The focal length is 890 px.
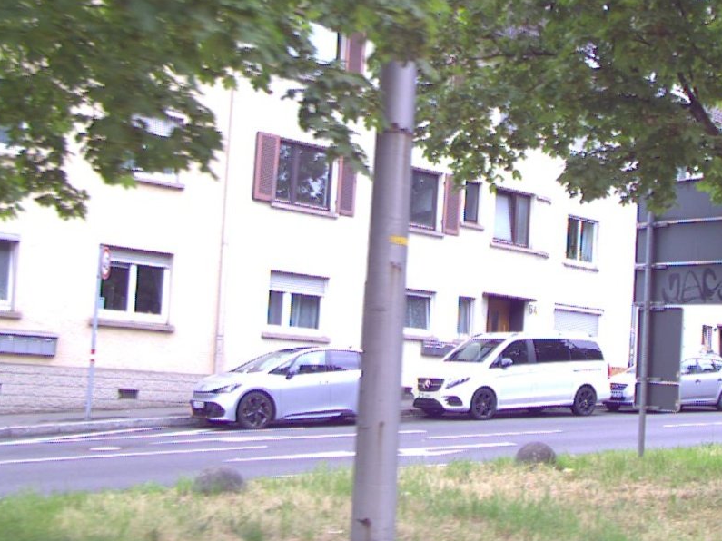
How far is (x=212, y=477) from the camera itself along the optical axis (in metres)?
7.75

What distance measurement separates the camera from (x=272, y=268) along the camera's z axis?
21.0m

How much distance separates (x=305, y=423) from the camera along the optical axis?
53.8 feet

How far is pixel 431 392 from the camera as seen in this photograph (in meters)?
19.5

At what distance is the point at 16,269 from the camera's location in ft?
58.5

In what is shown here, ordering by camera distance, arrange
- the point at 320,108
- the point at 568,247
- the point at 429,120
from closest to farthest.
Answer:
1. the point at 320,108
2. the point at 429,120
3. the point at 568,247

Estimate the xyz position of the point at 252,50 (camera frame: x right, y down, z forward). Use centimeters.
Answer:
(-33, -64, 280)

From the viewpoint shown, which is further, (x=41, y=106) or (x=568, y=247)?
(x=568, y=247)

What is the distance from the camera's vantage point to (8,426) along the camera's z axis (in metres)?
15.6

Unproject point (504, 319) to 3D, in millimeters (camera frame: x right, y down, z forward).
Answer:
(4027, 1335, 24966)

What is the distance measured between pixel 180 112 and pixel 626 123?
5.62 m

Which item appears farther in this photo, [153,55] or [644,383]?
[644,383]

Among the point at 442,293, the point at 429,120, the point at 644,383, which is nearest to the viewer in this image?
the point at 429,120

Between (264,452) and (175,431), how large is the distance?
11.4 feet

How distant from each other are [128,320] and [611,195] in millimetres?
13062

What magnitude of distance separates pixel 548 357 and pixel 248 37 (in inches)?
738

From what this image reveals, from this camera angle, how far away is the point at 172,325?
766 inches

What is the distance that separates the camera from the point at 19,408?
1720cm

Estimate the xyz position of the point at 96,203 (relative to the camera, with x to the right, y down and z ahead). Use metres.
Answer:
(-5.44, -1.29, 18.71)

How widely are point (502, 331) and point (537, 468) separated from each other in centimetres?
1109

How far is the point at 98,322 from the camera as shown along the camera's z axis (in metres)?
18.6

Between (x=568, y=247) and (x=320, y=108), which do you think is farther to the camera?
(x=568, y=247)

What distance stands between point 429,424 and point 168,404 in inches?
232
